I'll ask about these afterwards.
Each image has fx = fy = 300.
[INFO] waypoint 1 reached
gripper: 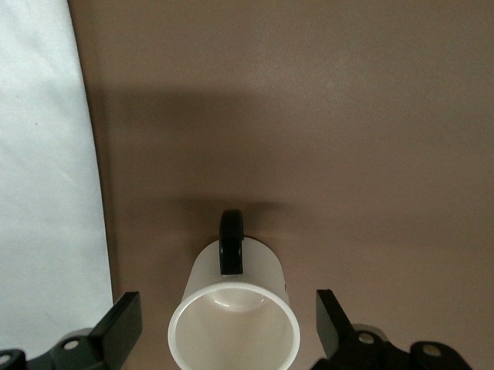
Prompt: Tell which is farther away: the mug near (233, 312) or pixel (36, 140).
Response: The mug near (233, 312).

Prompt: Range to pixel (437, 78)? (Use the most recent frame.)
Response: Roughly 244 mm.

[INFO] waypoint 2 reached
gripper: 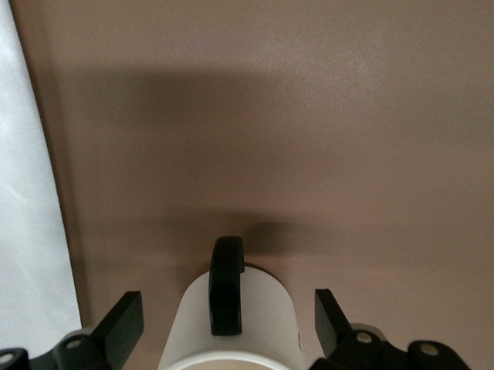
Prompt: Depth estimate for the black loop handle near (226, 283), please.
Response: Roughly 155 mm.

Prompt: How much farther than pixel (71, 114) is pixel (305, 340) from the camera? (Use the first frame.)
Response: Roughly 70 mm.

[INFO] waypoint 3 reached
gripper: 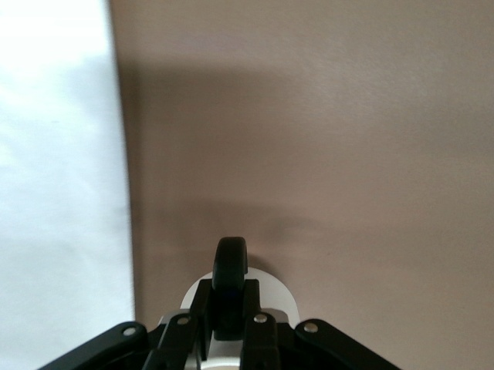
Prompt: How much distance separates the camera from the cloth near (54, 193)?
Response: Roughly 219 mm.

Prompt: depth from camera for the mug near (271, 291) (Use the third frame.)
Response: Roughly 211 mm.

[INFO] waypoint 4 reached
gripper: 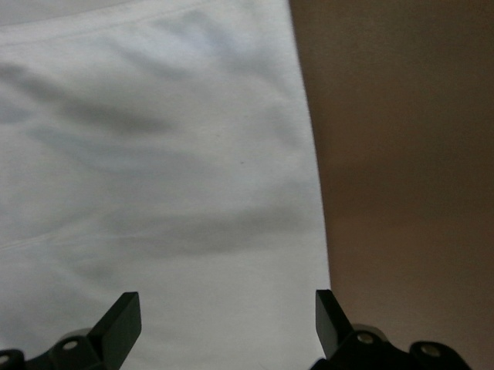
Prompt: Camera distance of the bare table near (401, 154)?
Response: Roughly 218 mm.

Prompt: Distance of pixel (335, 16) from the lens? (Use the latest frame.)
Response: Roughly 186 mm.

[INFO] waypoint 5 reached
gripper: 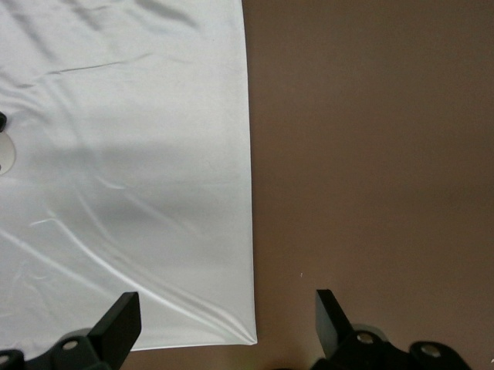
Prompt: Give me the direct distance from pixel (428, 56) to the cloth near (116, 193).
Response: Roughly 568 mm.

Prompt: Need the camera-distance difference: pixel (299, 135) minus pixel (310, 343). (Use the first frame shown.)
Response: Roughly -64 mm.

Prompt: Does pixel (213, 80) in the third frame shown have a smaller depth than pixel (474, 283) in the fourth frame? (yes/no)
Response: Yes.

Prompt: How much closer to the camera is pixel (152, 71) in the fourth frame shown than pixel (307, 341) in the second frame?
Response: 53 mm.

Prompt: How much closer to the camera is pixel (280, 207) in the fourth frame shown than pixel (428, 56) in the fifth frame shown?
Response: 251 mm.

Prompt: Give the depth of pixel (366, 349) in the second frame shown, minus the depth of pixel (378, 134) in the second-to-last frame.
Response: -114 mm.

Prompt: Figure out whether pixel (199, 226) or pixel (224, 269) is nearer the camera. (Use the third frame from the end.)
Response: Pixel (224, 269).

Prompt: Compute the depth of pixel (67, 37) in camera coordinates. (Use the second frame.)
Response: Roughly 177 mm.

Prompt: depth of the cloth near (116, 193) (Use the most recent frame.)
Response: Roughly 515 mm.

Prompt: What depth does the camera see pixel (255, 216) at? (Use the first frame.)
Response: Roughly 279 mm.

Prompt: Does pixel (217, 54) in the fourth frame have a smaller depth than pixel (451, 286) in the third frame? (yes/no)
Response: Yes.

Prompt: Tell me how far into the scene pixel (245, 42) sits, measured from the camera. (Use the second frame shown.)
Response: Roughly 176 mm.

